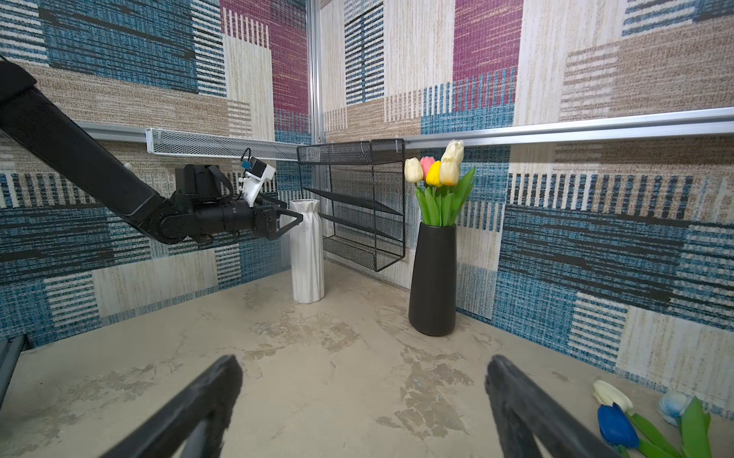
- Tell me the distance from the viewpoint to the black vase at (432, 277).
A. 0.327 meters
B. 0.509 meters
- B
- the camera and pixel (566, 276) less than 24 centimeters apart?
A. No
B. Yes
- A
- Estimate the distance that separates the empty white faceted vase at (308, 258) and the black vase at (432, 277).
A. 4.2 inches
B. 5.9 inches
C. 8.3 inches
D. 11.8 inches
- D
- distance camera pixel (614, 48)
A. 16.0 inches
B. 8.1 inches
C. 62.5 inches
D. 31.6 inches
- A
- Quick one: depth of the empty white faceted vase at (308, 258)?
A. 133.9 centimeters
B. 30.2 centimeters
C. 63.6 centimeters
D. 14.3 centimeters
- C
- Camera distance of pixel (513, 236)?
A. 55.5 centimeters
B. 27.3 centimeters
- A
